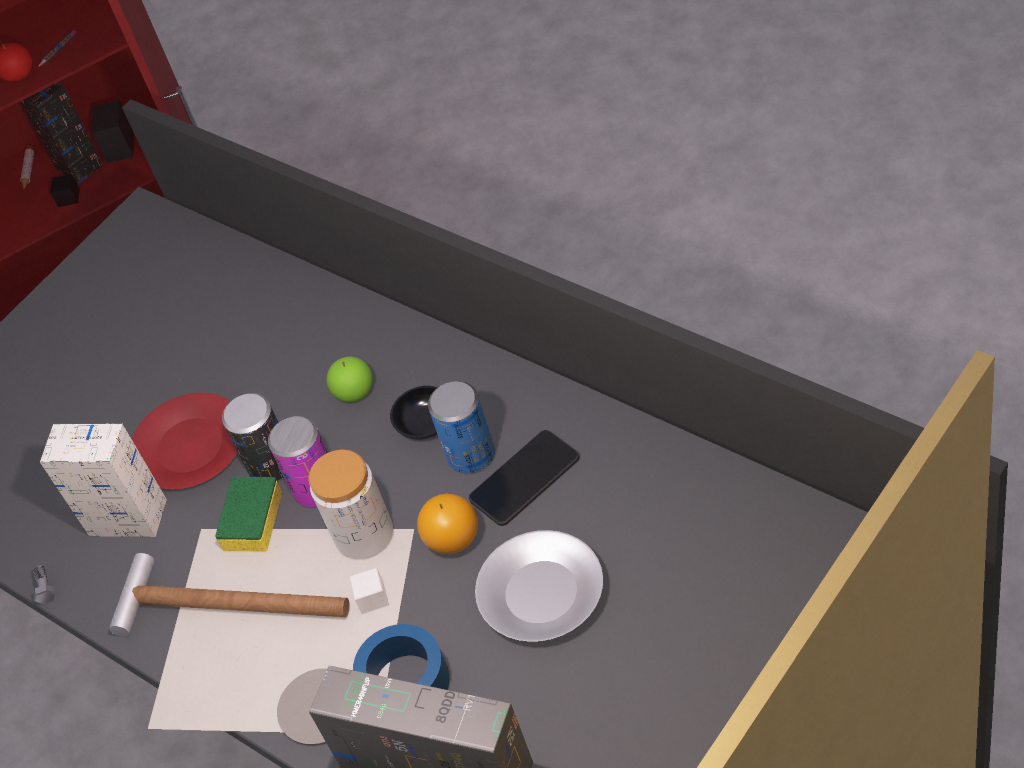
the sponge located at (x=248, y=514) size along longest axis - 0.10 m
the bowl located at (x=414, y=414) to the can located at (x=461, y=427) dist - 0.17 m
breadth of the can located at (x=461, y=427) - 0.06 m
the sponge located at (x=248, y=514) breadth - 0.07 m
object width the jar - 0.08 m
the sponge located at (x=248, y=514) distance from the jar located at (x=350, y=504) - 0.20 m
